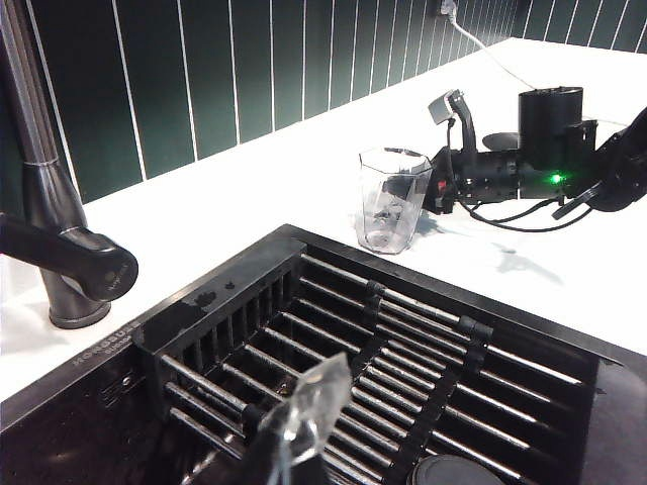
1. What's the as-the-crow-flies distance from the slatted rack at <394, 344> to the sink at <207, 301>?
approximately 0.196m
2. depth from camera for the sink at <207, 301>
approximately 0.418m
3. What's the depth of the spot at <167, 417> in this frame?
approximately 0.402m
4. please estimate depth for the spot at <506, 114>
approximately 1.032m
5. What's the range from the camera to the slatted rack at <394, 344>?
approximately 0.480m
6. Does the camera see the spot at <389, 273> from a shorter distance than the spot at <75, 356>?
no
7. Could you estimate how far the spot at <180, 456> is from the camera?
approximately 0.466m
